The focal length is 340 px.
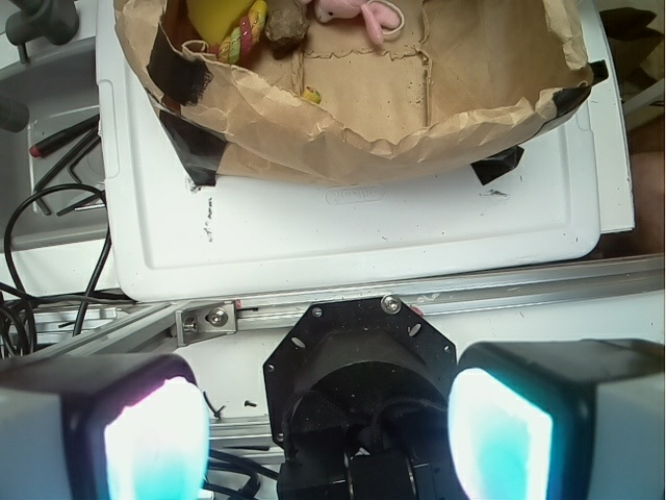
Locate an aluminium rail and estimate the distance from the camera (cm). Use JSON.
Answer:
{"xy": [519, 286], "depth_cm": 28.6}

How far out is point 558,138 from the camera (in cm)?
28.1

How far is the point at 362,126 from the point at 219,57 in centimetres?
12.5

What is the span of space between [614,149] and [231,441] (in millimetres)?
424

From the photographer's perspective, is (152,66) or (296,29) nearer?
(152,66)

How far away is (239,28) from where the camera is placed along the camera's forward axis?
250mm

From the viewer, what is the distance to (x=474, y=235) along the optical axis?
282 millimetres

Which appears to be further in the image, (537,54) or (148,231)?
(148,231)

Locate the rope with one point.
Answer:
(240, 38)

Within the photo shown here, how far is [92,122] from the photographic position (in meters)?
0.369

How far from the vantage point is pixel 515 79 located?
26.0cm

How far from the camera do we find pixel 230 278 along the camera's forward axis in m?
0.290

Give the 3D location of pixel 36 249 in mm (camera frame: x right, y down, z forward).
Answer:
(-279, -5, 323)

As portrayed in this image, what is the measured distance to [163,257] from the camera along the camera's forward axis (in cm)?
29.3

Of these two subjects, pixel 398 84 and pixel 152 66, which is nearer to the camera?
pixel 152 66

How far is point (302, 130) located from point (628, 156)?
1.017 feet

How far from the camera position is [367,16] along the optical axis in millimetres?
262

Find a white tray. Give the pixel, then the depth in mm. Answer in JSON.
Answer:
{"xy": [364, 219], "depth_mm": 288}

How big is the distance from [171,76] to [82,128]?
293mm

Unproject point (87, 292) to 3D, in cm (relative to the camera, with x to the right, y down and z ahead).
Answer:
(-21.2, 3.5, 30.7)
